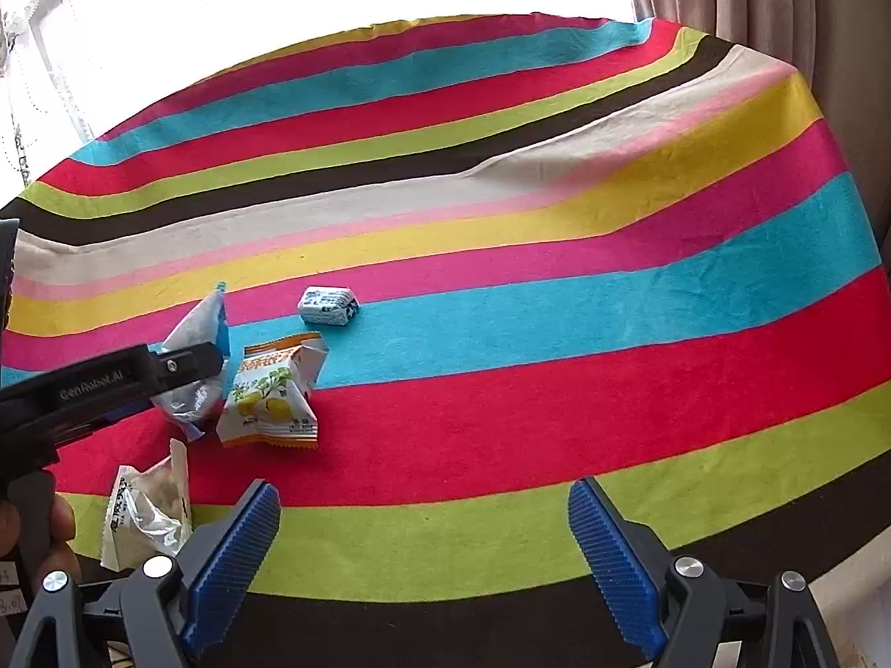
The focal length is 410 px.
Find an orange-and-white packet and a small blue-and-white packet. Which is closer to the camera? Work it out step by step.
Orange-and-white packet: pixel (269, 400), depth ≈ 18.2 cm
Small blue-and-white packet: pixel (328, 306), depth ≈ 23.7 cm
Comparison: 18.2 < 23.7
Closer: orange-and-white packet
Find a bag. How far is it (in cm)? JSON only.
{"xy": [193, 327], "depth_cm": 19.4}
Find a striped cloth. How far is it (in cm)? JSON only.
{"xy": [555, 334], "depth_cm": 21.7}
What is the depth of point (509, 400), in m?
0.196
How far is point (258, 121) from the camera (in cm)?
40.9
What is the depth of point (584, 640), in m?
0.122
